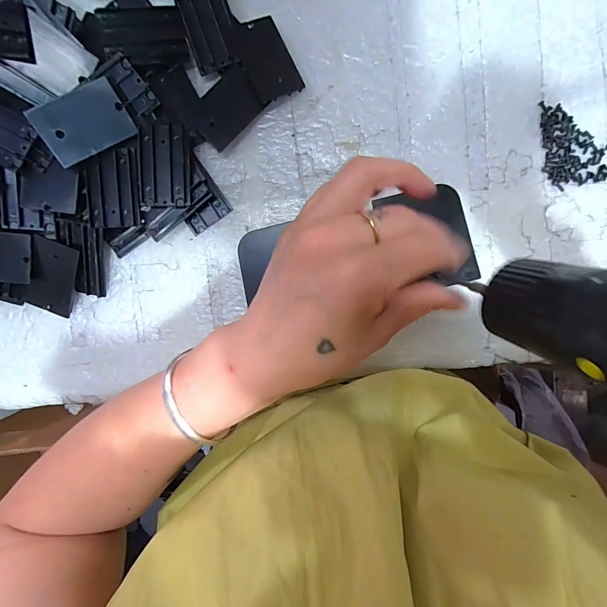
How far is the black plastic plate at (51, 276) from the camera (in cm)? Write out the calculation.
Opposite edges: (57, 242), (46, 310)
Real size ~ 5.2 cm
Size in pixels = sqrt((57 - 46)**2 + (310 - 242)**2) = 69 px
Focal length ~ 340 px
Distance = focal length * real size / size in pixels = 340 * 5.2 / 69 = 25.6 cm
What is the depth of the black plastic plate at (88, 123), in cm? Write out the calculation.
Opposite edges: (43, 141), (122, 103)
Real size ~ 5.8 cm
Size in pixels = sqrt((122 - 43)**2 + (141 - 103)**2) = 88 px
Distance = focal length * real size / size in pixels = 340 * 5.8 / 88 = 22.4 cm
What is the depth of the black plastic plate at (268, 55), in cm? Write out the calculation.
Opposite edges: (246, 22), (283, 95)
Real size ~ 6.0 cm
Size in pixels = sqrt((283 - 246)**2 + (95 - 22)**2) = 82 px
Distance = focal length * real size / size in pixels = 340 * 6.0 / 82 = 24.9 cm
